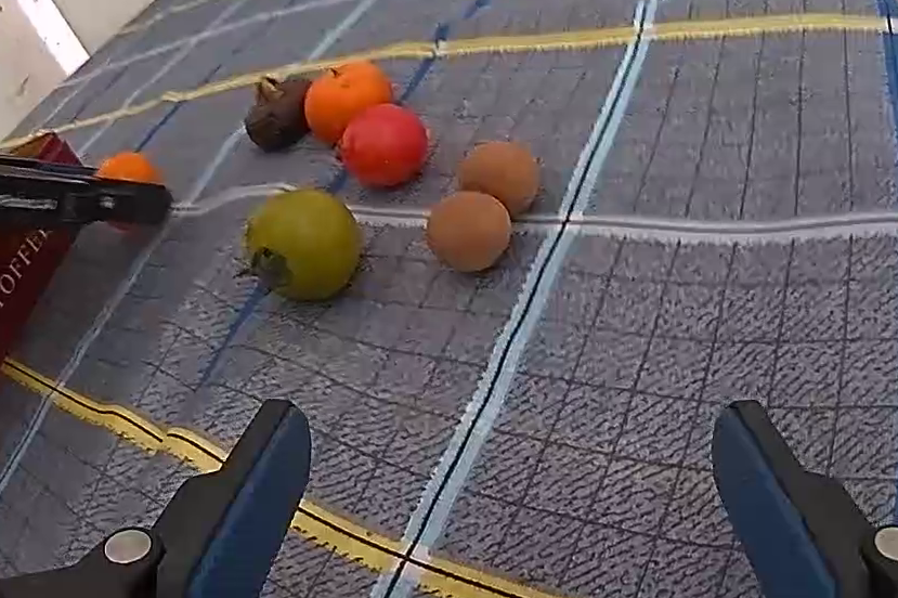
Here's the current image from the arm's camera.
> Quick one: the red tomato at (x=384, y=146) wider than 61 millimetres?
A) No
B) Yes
A
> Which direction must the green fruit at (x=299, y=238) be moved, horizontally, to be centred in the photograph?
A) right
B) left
A
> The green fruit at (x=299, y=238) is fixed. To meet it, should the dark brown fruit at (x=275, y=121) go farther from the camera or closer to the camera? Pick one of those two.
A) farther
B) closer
B
